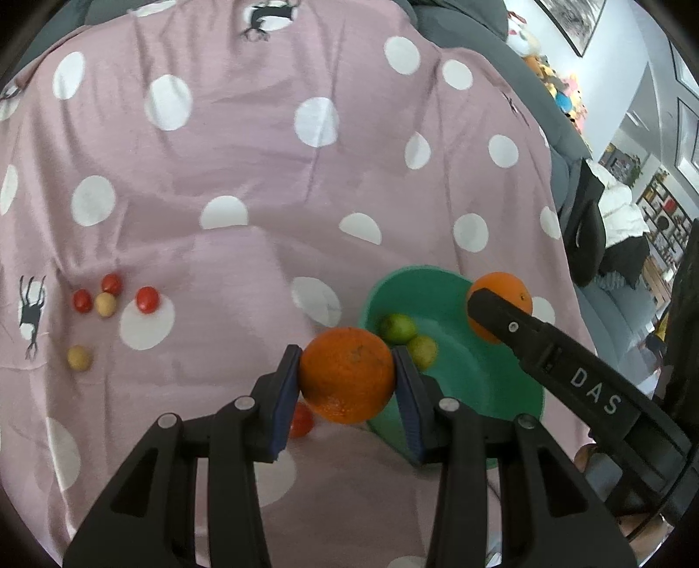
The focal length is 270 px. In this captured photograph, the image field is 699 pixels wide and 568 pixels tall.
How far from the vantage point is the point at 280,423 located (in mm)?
74

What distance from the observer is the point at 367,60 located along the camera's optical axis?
0.887ft

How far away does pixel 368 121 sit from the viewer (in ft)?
1.11

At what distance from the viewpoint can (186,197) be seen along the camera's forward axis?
0.30m

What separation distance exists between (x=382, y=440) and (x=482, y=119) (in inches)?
20.98

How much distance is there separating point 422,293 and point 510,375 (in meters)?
0.14

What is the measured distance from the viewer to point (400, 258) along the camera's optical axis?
39.9 cm

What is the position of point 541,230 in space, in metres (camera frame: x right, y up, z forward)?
(0.361, 0.105, 0.406)

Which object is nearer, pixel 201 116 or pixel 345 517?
pixel 345 517

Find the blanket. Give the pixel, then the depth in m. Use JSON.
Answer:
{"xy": [262, 184], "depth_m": 0.338}

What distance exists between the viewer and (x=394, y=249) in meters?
0.41

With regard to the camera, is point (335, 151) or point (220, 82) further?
point (335, 151)

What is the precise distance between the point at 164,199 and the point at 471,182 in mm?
492

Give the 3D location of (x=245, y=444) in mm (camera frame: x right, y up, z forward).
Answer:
(-29, -43, 60)

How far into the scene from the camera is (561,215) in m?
0.70

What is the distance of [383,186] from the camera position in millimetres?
425

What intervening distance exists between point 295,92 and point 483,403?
0.44 meters

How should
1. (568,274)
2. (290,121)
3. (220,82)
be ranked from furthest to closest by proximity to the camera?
(568,274) → (290,121) → (220,82)
